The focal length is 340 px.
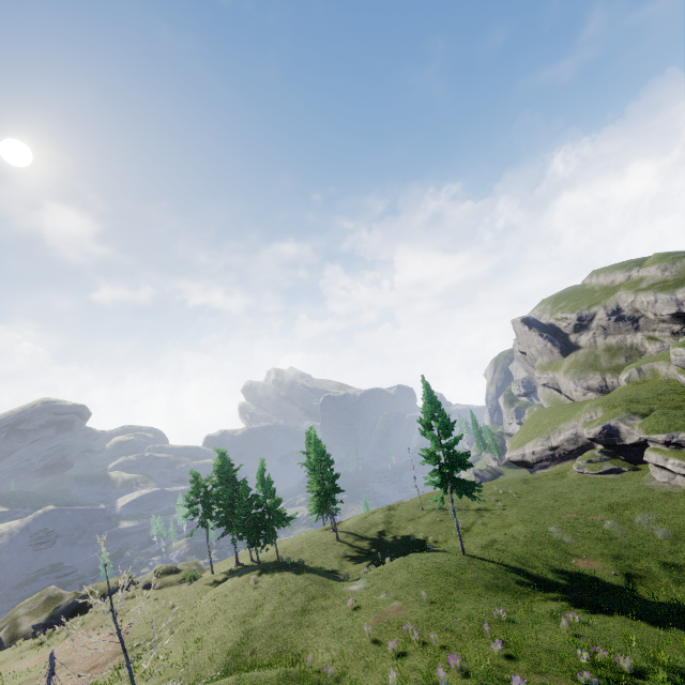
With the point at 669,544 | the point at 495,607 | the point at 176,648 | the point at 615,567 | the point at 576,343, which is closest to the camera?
the point at 495,607

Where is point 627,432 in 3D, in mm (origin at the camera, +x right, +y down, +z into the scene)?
(35785, 11346, 42969)

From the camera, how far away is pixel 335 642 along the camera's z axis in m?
20.4

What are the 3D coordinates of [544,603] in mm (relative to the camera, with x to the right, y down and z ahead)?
(13300, 17181, 22578)

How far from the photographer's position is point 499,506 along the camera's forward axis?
39.3 metres

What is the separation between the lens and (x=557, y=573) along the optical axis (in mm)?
25656

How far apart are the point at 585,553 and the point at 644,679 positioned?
14.8 metres

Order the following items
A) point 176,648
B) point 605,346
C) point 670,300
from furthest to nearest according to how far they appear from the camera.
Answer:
1. point 605,346
2. point 670,300
3. point 176,648

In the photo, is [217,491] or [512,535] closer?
[512,535]

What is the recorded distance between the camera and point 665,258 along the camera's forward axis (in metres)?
61.4

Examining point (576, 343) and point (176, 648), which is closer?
point (176, 648)

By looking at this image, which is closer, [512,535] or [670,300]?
[512,535]

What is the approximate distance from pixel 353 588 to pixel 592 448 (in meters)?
40.8

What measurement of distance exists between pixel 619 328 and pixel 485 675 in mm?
66429

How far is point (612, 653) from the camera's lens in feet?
54.4

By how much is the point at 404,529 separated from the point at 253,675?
2775 centimetres

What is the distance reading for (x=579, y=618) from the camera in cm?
2031

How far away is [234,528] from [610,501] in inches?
1538

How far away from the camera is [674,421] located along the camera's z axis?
35.9 meters

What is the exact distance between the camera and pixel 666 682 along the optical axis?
46.5 ft

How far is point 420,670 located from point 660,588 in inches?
750

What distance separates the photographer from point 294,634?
876 inches

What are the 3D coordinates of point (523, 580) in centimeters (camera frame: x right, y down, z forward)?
(1328, 1743, 2506)
